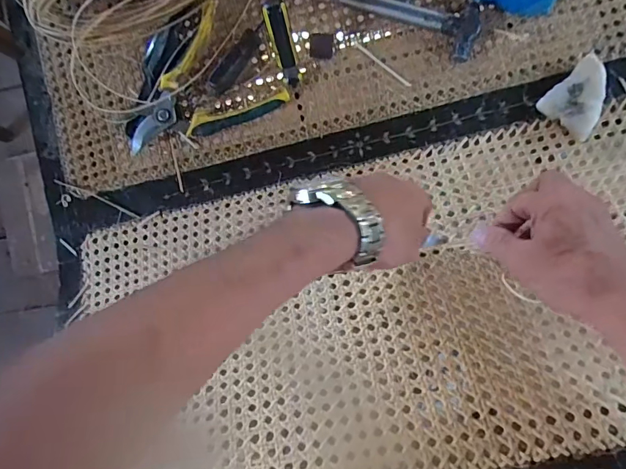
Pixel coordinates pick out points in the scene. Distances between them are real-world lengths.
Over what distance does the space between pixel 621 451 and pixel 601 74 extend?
0.34 meters

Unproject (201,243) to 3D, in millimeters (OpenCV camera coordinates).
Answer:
(-123, 10, 469)

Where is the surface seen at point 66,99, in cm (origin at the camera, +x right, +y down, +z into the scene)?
(-29.3, -16.1, 50.6)

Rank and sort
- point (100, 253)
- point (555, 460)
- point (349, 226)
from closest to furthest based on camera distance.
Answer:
point (349, 226) < point (555, 460) < point (100, 253)

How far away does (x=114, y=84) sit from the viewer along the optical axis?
509 mm

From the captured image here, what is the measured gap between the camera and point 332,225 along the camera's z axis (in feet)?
0.86

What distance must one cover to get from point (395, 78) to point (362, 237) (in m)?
0.27

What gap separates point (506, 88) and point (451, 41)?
78mm

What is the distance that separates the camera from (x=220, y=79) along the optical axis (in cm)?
47.4

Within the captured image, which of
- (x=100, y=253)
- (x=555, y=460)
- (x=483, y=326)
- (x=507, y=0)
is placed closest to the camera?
(x=555, y=460)

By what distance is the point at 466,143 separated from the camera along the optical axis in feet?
1.50

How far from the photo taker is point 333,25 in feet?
1.56

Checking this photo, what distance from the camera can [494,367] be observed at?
345 mm

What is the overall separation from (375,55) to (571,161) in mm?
230

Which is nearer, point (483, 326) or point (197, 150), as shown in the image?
point (483, 326)

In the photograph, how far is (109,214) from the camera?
50.1 cm

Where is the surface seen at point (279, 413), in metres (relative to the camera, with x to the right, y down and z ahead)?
(-0.029, 0.153, 0.364)

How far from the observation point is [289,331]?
0.40 metres

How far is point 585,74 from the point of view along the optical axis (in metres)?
0.42

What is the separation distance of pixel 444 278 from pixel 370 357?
0.10 meters

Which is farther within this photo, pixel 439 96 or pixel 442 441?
pixel 439 96

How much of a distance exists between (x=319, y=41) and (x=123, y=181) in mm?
276

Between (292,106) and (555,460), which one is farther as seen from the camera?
(292,106)
